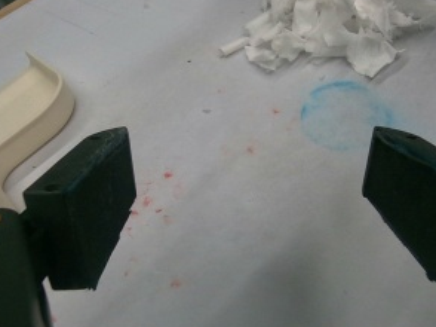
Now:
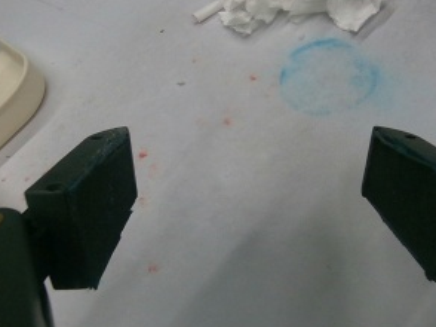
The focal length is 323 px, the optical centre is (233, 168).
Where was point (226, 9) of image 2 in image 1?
[251, 45]
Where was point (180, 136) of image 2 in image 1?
[204, 159]
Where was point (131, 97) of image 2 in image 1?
[158, 120]
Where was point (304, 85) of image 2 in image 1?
[324, 121]
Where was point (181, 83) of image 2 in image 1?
[207, 111]
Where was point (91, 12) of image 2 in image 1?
[121, 38]
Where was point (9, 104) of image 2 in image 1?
[41, 118]
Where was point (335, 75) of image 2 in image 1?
[353, 114]
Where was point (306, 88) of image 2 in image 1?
[325, 124]
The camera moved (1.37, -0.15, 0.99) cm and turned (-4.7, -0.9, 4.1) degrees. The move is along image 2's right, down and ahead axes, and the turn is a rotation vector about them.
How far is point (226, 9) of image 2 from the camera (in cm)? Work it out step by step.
Match in image 1: (251, 45)
Lens distortion: small
Without the rotation = (251, 45) rotated by (4.7, 0.9, -4.1) degrees = (247, 12)
Parallax in x = 247 - 226 = 21 px
Pixels from centre = 247 - 233 = 14 px
Depth = (focal length * move right - pixels from centre * move ahead) / parallax = (323 * 1.37 - 14 * 0.99) / 21 = (442.51 - 13.86) / 21 = 428.65 / 21 = 20.4 cm
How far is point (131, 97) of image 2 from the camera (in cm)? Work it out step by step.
Match in image 1: (158, 120)
Lens distortion: small
Without the rotation = (158, 120) rotated by (4.7, 0.9, -4.1) degrees = (158, 98)
Parallax in x = 158 - 131 = 27 px
Pixels from centre = 158 - 233 = -75 px
Depth = (focal length * move right - pixels from centre * move ahead) / parallax = (323 * 1.37 - (-75) * 0.99) / 27 = (442.51 - (-74.25)) / 27 = 516.76 / 27 = 19.1 cm
